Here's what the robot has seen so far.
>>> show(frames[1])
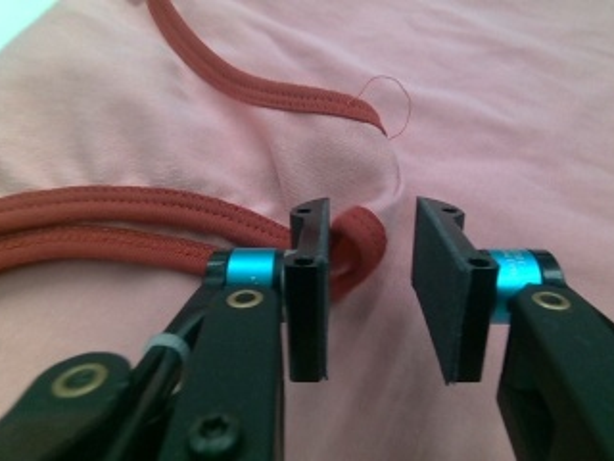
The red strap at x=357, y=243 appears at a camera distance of 9.2 centimetres.
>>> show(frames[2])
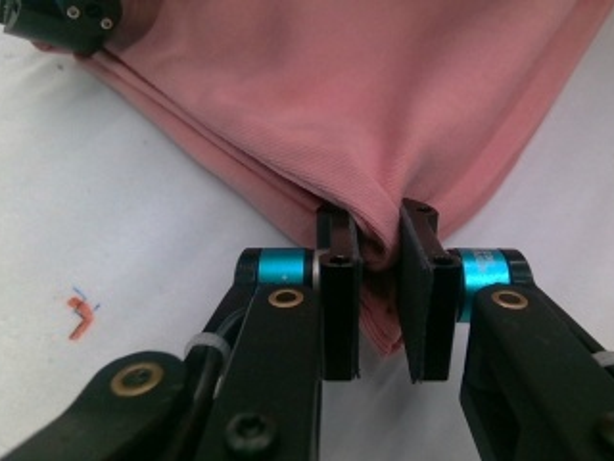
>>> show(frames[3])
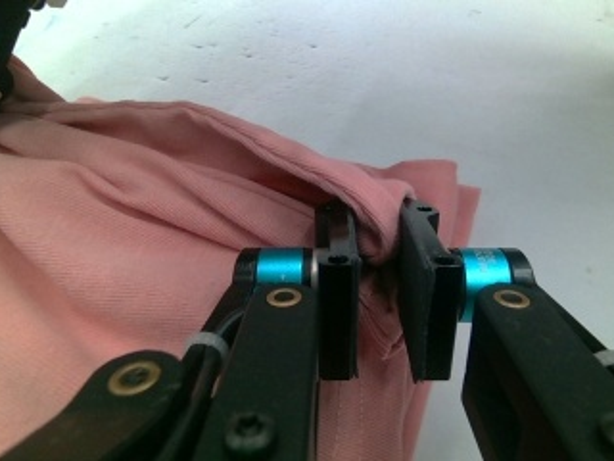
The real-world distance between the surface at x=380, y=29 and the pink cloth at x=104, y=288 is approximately 19.2 centimetres.
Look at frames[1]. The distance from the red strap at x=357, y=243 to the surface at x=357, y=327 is 3.4 centimetres.
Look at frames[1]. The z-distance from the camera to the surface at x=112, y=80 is 14.3 centimetres.
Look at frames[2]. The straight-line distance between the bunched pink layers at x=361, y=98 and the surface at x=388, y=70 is 1.5 centimetres.
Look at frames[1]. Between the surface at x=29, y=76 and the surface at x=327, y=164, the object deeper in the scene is the surface at x=29, y=76.
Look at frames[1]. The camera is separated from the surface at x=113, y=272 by 12.2 centimetres.
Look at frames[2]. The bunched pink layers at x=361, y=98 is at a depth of 11.3 centimetres.
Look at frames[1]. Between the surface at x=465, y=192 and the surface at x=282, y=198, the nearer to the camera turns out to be the surface at x=282, y=198.
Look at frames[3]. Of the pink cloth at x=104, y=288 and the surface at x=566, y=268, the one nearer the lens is the pink cloth at x=104, y=288.
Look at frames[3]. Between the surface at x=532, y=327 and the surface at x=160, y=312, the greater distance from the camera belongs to the surface at x=160, y=312.
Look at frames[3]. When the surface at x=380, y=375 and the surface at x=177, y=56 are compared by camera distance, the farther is the surface at x=177, y=56.
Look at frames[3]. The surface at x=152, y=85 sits 19.9 centimetres from the camera.
